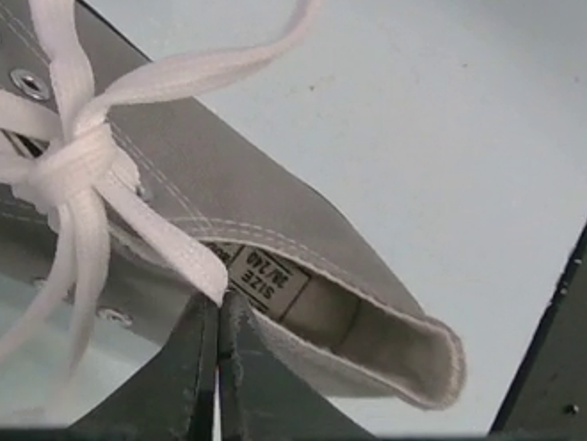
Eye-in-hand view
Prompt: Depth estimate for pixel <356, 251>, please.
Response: about 19.4 centimeters

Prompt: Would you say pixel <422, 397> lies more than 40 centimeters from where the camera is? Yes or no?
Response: no

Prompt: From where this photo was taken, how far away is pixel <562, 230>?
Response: about 29.9 centimeters

